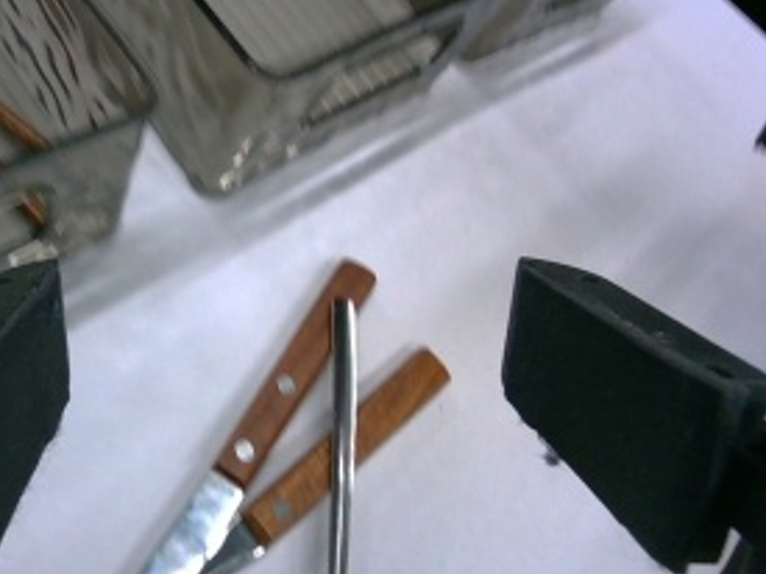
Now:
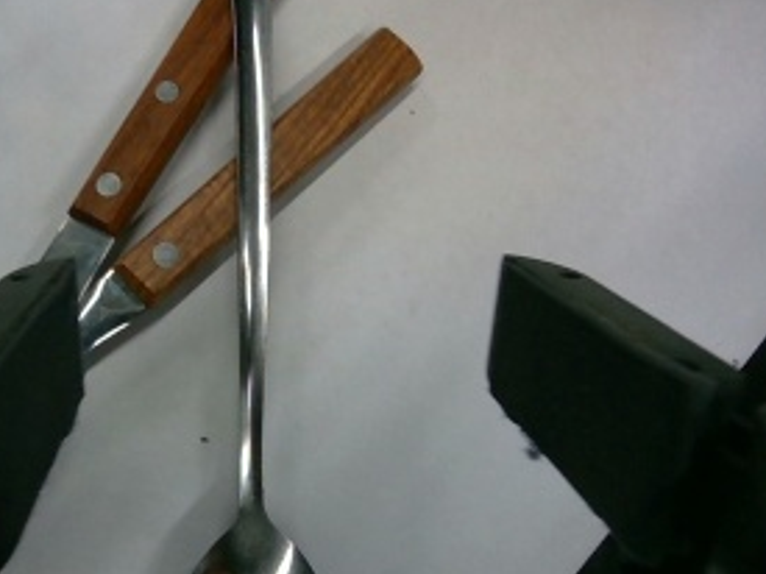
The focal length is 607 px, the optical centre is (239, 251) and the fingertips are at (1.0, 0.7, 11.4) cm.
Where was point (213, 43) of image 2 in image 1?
[316, 352]
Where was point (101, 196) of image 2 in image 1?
[238, 457]
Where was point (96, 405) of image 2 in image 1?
out of view
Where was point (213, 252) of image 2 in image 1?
[311, 509]
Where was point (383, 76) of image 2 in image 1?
[426, 383]
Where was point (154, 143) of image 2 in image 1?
[276, 422]
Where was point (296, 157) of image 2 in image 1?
[368, 440]
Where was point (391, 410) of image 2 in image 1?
out of view
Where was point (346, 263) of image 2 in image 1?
[396, 523]
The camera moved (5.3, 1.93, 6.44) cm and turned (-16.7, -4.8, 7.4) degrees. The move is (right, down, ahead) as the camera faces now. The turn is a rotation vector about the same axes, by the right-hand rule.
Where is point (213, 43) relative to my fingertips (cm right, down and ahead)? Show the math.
In image 1: (316, 352)
Lens distortion: small
With the camera's turn undone = (316, 352) rotated by (16.7, 4.8, -7.4) degrees = (369, 160)
Parallax in x = 369 - 213 = 156 px
Pixels from centre = 369 - 239 = 130 px
Depth = (focal length * move right - pixels from centre * move ahead) / parallax = (607 * 5.3 - 130 * 6.44) / 156 = (3217.1 - 837.2) / 156 = 2379.9 / 156 = 15.3 cm
Right of the camera = (x - centre x) * depth / focal length = (213 - 239) * 15.3 / 607 = -0.7 cm
Down from the camera = (y - centre y) * depth / focal length = (43 - 251) * 15.3 / 607 = -5.2 cm
From the fingertips = (right, down, depth) - fingertips = (-0.7, -5.2, 15.3) - (1.0, 0.7, 11.4) = (-1.7, -5.9, 3.9) cm
If I closed now, would that point be between the fingertips? no
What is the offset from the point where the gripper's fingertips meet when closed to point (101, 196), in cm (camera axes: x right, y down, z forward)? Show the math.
In image 1: (238, 457)
Lens distortion: small
With the camera's turn undone = (238, 457) rotated by (16.7, 4.8, -7.4) degrees = (302, 269)
Parallax in x = 302 - 101 = 201 px
Pixels from centre = 302 - 239 = 63 px
Depth = (focal length * move right - pixels from centre * move ahead) / parallax = (607 * 5.3 - 63 * 6.44) / 201 = (3217.1 - 405.72) / 201 = 2811.38 / 201 = 14.0 cm
Right of the camera = (x - centre x) * depth / focal length = (101 - 239) * 14.0 / 607 = -3.2 cm
Down from the camera = (y - centre y) * depth / focal length = (196 - 251) * 14.0 / 607 = -1.3 cm
From the fingertips = (right, down, depth) - fingertips = (-3.2, -1.3, 14.0) - (1.0, 0.7, 11.4) = (-4.2, -2.0, 2.6) cm
If I closed now, would that point be between the fingertips? no
